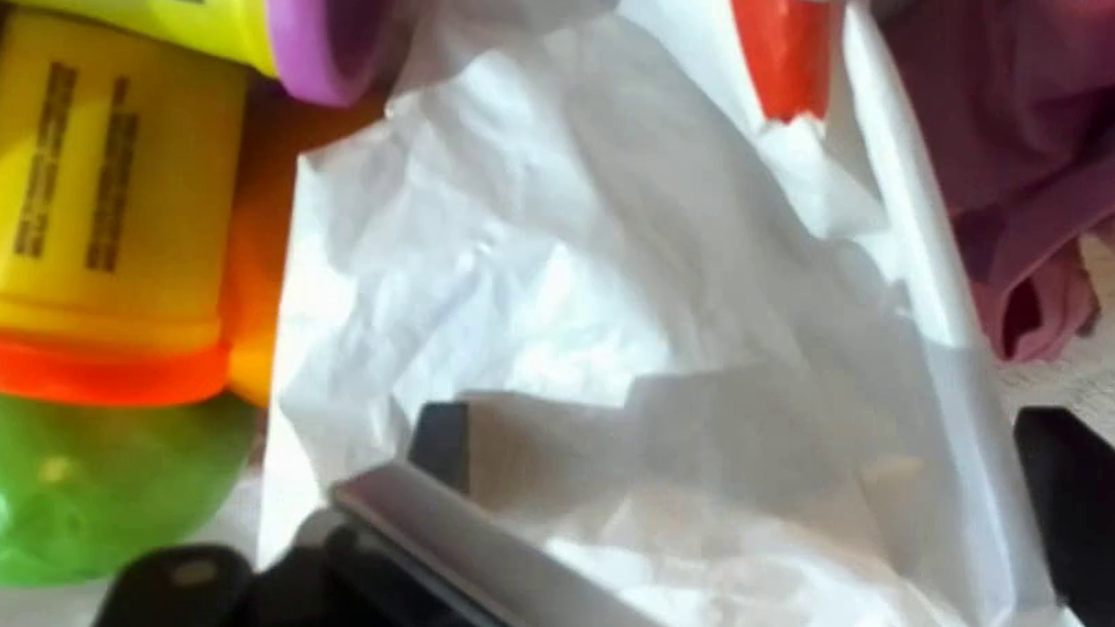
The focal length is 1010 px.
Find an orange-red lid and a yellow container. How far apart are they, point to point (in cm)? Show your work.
Orange-red lid: pixel (61, 373), depth: about 15.3 cm
Yellow container: pixel (61, 311), depth: about 15.3 cm
Difference in the image plane: about 0.9 cm
Depth difference = 15.3 - 15.3 = 0.0 cm
Distance = sqrt(difference in the image plane^2 + depth difference^2) = sqrt(0.9^2 + 0.0^2) = 0.9 cm
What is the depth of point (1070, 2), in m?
0.166
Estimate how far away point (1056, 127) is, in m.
0.187
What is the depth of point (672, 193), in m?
0.148
